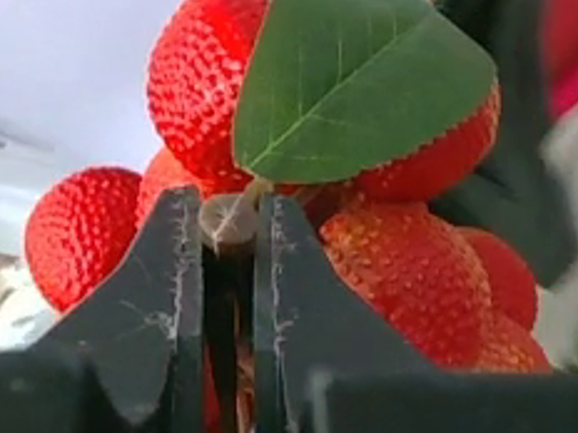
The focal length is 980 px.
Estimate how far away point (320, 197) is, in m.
0.16
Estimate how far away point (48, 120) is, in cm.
88.8
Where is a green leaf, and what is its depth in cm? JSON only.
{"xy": [362, 75], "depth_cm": 15.9}
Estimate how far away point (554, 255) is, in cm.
31.7
